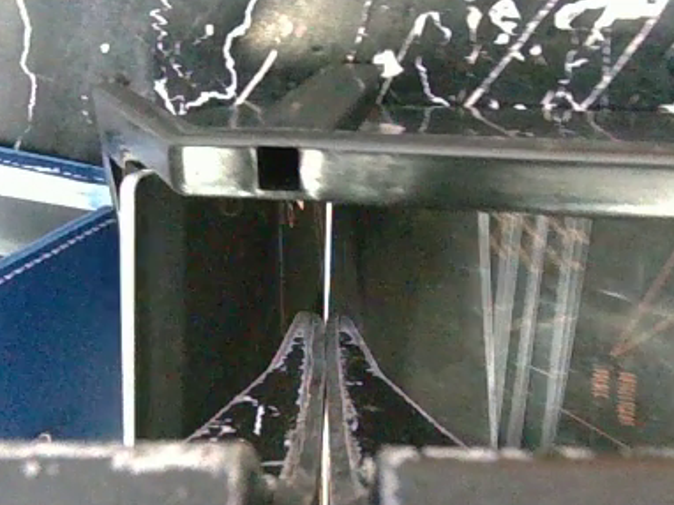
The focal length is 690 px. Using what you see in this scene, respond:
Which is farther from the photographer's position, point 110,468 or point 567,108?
point 567,108

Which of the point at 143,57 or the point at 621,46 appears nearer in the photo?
the point at 621,46

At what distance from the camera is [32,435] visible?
151 millimetres

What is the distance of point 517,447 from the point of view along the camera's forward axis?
18.8 centimetres

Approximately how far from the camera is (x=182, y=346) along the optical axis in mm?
141

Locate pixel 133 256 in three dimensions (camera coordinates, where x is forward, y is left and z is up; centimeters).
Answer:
(12.4, 3.6, -0.1)

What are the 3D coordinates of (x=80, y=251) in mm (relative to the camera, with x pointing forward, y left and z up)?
(163, 61, 0)

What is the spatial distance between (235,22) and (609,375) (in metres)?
0.129

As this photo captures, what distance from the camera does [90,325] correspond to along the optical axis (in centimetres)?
16.8

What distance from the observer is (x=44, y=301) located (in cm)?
15.2

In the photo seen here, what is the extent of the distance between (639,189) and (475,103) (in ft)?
0.265

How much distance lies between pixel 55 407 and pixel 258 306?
0.173 ft

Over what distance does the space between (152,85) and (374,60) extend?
60 mm

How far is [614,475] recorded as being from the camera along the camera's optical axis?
3.4 cm

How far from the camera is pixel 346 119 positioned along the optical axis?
0.126 m

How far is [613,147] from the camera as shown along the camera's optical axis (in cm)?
9.5

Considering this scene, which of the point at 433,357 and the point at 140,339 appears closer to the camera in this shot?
the point at 140,339
